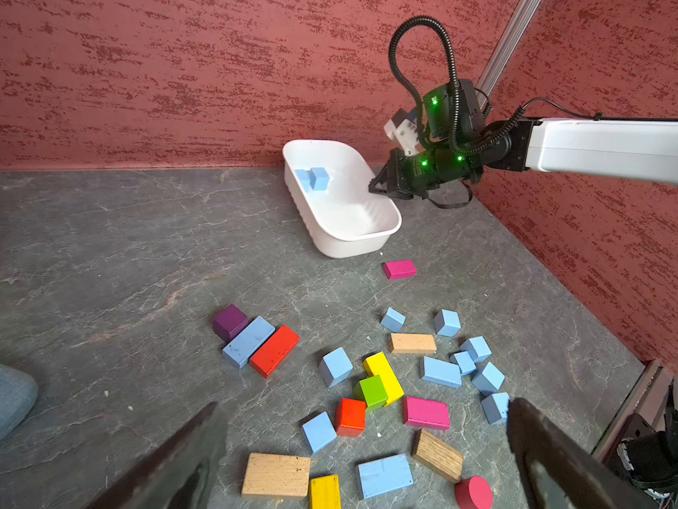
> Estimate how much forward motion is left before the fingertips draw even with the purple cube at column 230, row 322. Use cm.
About 21.7 centimetres.
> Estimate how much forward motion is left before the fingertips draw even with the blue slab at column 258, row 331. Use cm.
About 22.7 centimetres.
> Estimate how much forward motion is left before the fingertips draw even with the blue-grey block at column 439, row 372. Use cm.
About 23.9 centimetres.
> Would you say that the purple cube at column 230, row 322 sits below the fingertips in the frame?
No.
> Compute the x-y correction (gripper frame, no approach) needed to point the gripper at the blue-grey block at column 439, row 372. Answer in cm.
Right 10.7 centimetres / down 24.9 centimetres.
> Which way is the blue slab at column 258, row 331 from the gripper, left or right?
Left.
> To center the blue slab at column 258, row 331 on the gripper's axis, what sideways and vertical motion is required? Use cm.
Left 14.1 centimetres / down 16.6 centimetres.
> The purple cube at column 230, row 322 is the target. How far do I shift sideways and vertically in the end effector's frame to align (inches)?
Left 6.6 inches / down 5.7 inches.
